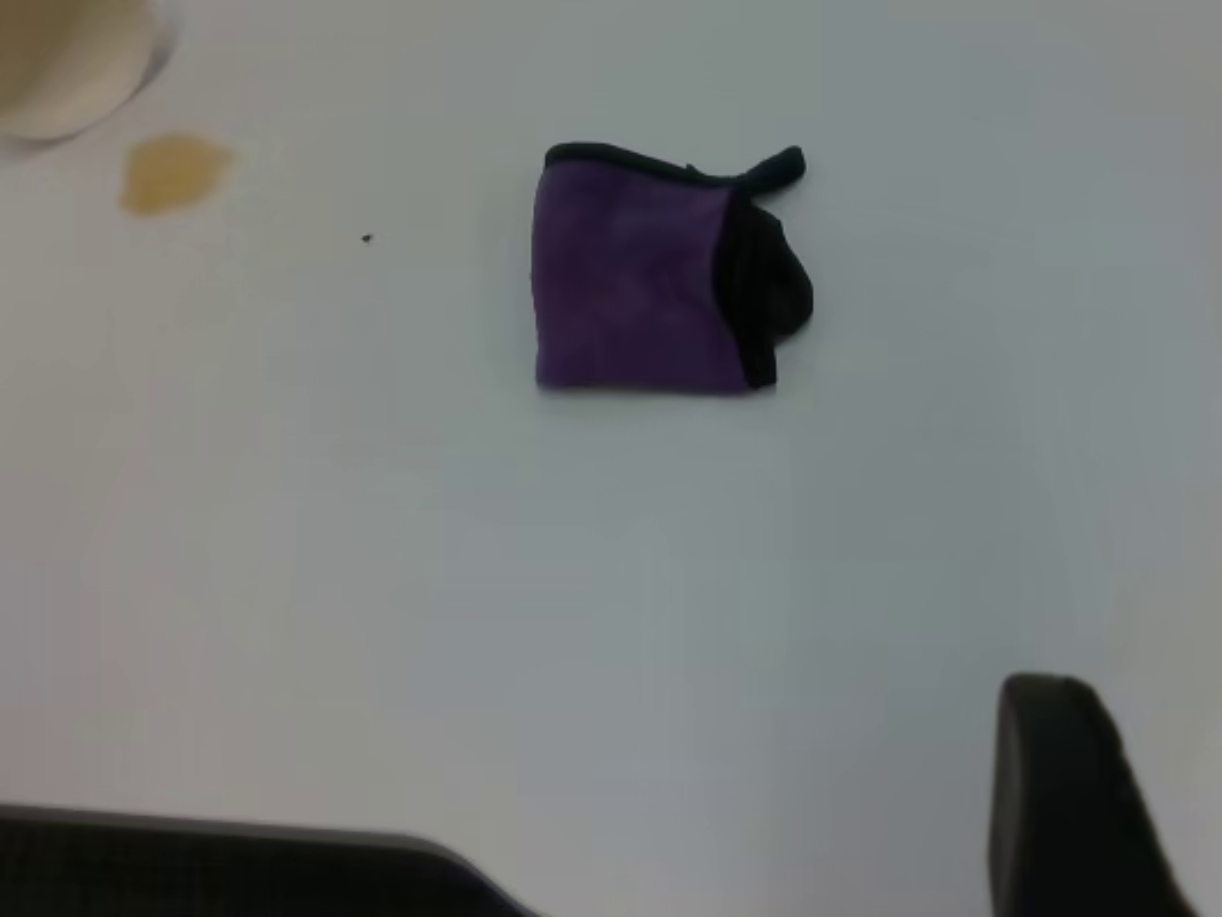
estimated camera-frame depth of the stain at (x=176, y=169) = 60.7 cm.
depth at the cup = 62.1 cm.
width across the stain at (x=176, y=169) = 4.0 cm.
